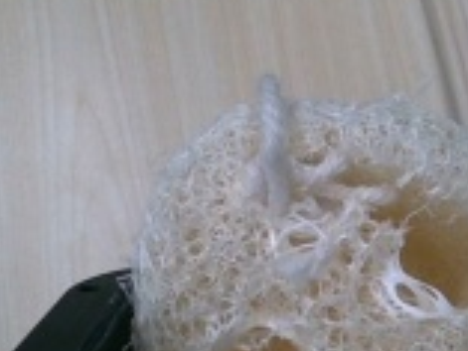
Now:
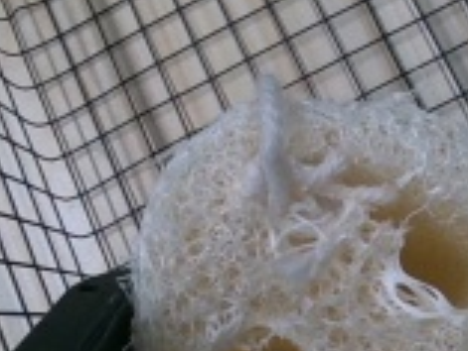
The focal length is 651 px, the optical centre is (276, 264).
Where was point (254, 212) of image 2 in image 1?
moved
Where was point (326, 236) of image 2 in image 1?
moved
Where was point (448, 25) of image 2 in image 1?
out of view
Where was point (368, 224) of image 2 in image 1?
moved
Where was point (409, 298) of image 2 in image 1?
moved
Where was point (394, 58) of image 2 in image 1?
out of view
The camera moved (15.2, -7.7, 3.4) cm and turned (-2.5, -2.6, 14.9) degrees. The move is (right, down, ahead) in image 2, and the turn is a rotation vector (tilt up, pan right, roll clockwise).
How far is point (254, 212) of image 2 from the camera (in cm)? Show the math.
In image 1: it moved, so can't triangulate
Estimated depth ≈ 6.9 cm
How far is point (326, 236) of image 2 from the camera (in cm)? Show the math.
In image 1: it moved, so can't triangulate
Estimated depth ≈ 7.0 cm
